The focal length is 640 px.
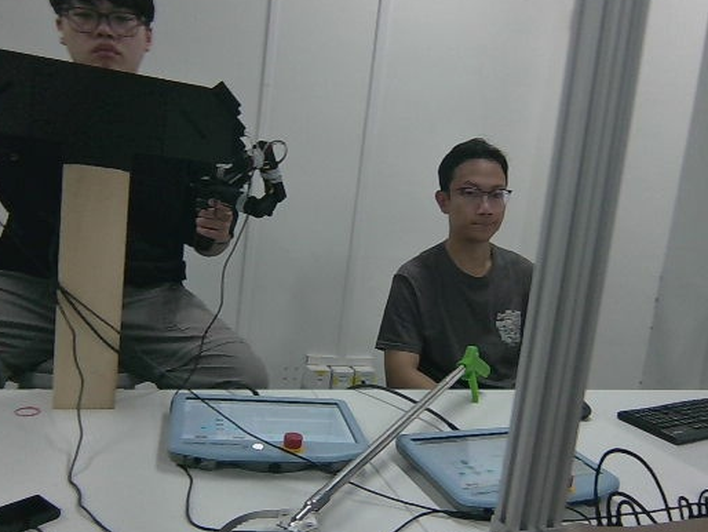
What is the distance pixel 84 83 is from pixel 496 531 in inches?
34.90

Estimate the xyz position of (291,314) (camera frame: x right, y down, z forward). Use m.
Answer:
(-0.249, 0.195, 2.552)

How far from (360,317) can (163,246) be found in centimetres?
134.6

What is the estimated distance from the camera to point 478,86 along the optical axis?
2668 mm

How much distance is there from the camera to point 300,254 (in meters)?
2.522

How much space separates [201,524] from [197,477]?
0.382ft

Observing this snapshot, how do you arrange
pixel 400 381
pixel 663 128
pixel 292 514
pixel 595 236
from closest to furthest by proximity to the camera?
pixel 595 236, pixel 292 514, pixel 400 381, pixel 663 128

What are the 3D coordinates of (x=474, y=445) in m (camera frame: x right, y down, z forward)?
(0.199, 0.297, 1.048)

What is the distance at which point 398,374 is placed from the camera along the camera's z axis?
5.292 feet

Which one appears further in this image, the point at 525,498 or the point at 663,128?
the point at 663,128

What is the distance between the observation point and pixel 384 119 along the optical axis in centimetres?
254.0

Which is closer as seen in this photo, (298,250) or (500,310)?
(500,310)

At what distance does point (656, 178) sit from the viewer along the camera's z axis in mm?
2367

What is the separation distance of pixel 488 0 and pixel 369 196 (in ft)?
3.113

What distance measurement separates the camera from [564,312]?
57.7 cm

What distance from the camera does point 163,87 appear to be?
3.479 ft

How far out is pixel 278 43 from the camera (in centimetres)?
236.8

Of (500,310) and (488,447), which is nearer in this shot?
(488,447)

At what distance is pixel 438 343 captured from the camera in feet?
5.464

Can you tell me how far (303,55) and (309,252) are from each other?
2.446ft

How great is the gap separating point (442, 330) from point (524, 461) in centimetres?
107.7

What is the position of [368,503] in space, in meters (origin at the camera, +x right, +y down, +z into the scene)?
(0.020, 0.325, 0.872)

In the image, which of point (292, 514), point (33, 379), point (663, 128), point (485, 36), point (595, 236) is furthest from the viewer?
point (485, 36)
